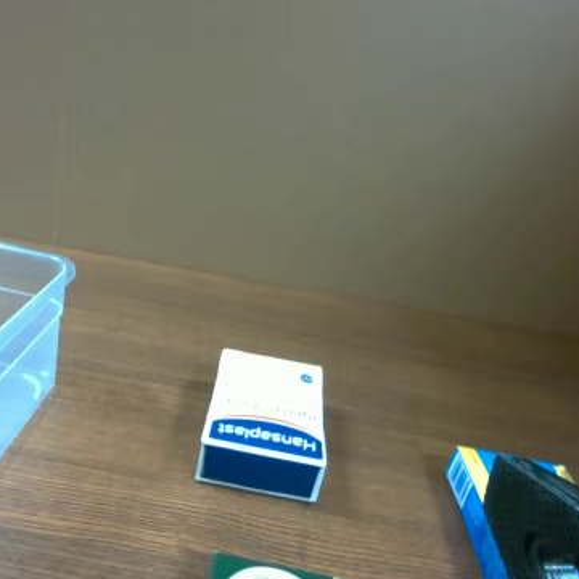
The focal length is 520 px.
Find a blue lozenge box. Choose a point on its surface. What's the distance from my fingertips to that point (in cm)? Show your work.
Where the fingertips would meet: at (250, 479), depth ≈ 9.5 cm
Blue lozenge box: at (264, 449), depth ≈ 32.3 cm
Ahead = object depth − fingertip depth = 32.3 − 9.5 = 22.8 cm
Right of the fingertips ≈ 0.9 cm
Down from the fingertips ≈ 6.5 cm
Distance = √(ahead² + right² + down²) = √(22.8² + 0.9² + 6.5²) = 23.7 cm
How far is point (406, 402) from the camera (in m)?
0.462
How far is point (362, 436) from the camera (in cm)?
40.8
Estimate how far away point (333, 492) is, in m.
0.350
